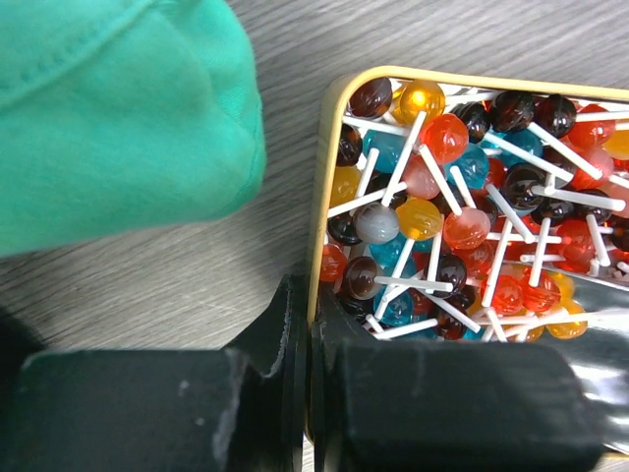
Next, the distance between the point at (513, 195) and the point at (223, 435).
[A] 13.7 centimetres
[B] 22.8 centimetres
A
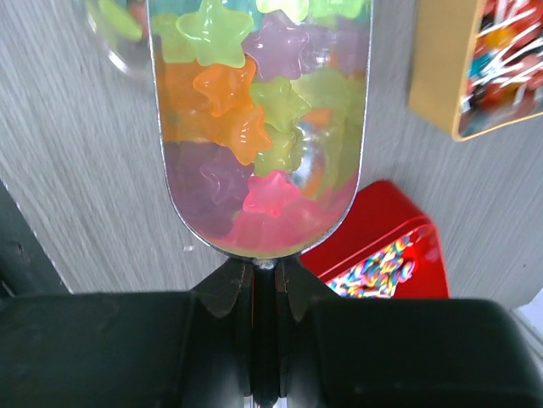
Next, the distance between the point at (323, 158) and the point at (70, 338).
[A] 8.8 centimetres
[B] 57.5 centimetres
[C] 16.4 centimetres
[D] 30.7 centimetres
A
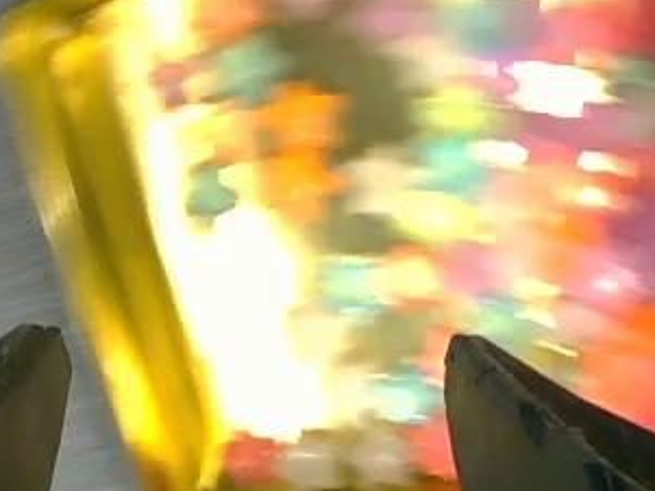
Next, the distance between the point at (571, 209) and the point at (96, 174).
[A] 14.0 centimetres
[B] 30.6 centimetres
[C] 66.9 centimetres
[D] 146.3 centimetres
A
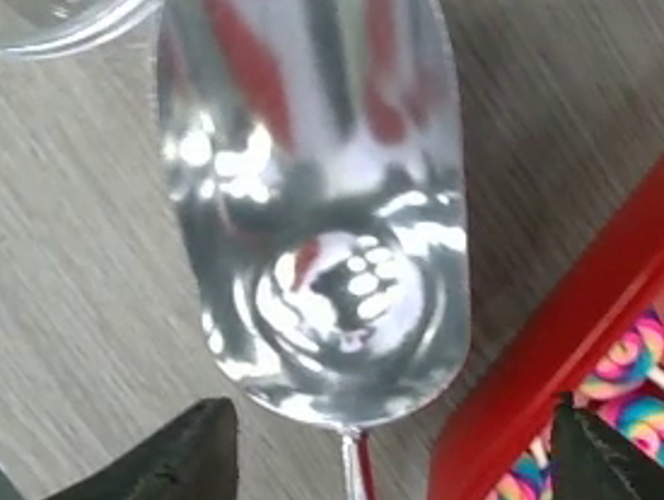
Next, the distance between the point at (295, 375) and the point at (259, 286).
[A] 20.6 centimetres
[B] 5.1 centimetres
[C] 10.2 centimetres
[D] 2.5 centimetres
D
